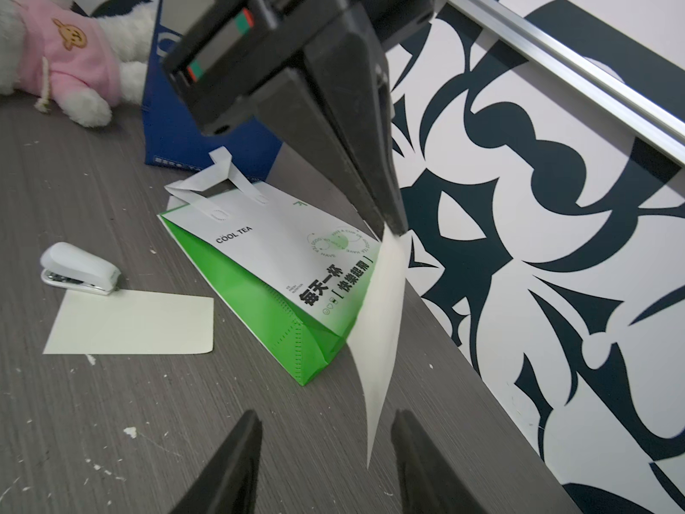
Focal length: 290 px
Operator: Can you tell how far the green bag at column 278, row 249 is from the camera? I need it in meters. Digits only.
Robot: 0.362
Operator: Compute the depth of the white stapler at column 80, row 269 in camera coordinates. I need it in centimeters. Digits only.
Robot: 26.8
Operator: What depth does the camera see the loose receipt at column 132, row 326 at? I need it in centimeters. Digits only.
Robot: 28.9
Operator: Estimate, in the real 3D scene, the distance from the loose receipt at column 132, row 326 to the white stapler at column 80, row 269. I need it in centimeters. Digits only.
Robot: 6.8
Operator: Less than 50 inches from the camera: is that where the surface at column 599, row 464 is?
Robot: yes
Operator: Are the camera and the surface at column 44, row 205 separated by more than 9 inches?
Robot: yes
